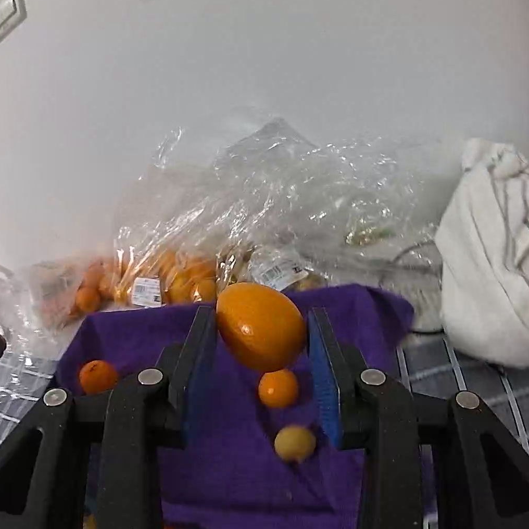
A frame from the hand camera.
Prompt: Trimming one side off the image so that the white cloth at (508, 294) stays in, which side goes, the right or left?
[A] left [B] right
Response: [A]

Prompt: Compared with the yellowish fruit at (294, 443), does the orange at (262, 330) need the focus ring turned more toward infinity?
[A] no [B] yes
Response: [A]

